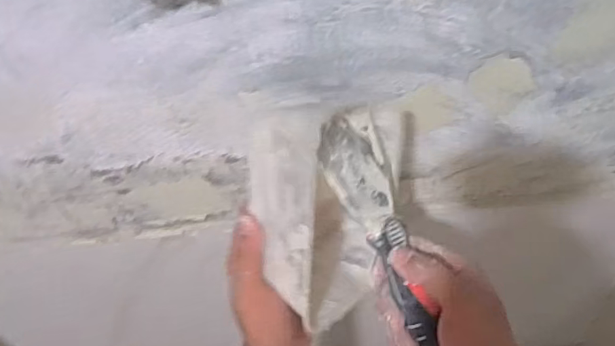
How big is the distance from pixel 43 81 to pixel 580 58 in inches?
20.14

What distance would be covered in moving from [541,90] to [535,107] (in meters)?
0.03

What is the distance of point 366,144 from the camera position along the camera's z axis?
1.256 feet

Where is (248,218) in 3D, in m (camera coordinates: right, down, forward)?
(-0.044, 0.035, 0.391)

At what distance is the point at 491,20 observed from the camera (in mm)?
440

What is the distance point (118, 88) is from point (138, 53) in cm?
4.8

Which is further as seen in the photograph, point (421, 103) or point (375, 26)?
point (421, 103)

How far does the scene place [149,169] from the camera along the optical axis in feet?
1.91

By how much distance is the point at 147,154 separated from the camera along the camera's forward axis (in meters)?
0.56

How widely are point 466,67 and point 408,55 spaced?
0.200ft

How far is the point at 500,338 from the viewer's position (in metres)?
0.33

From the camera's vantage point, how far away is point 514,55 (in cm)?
46.4

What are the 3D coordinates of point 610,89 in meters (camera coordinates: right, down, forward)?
(0.317, -0.087, 0.496)

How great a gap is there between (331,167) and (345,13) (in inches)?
6.28

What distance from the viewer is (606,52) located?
0.46 meters

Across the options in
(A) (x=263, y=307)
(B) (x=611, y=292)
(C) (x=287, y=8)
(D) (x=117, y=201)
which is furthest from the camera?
(B) (x=611, y=292)

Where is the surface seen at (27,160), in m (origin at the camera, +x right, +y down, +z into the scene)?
(-0.292, -0.013, 0.567)

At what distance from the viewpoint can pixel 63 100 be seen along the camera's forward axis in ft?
1.68

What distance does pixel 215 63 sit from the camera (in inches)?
18.88

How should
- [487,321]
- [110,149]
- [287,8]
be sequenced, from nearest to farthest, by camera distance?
[487,321] → [287,8] → [110,149]

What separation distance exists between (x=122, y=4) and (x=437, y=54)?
27.8 centimetres

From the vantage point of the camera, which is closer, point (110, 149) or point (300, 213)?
point (300, 213)

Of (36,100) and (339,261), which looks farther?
(36,100)
